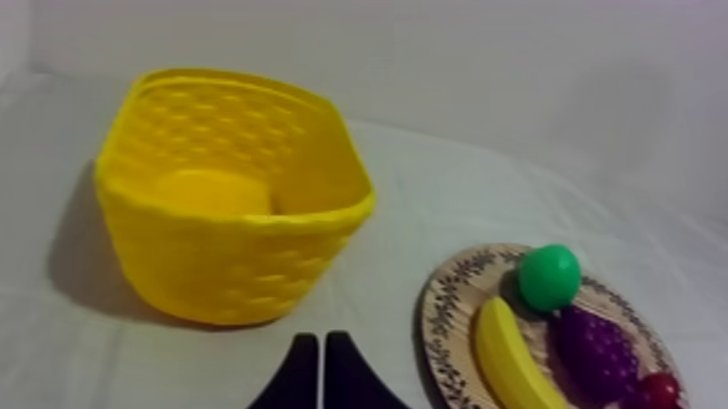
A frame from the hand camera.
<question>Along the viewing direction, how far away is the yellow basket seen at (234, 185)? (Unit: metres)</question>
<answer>0.492 metres</answer>
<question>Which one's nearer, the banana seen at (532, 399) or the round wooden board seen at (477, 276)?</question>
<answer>The banana</answer>
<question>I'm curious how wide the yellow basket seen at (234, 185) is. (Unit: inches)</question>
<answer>6.9 inches</answer>
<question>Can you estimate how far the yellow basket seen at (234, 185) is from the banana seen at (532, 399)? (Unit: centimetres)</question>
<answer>34.8 centimetres</answer>
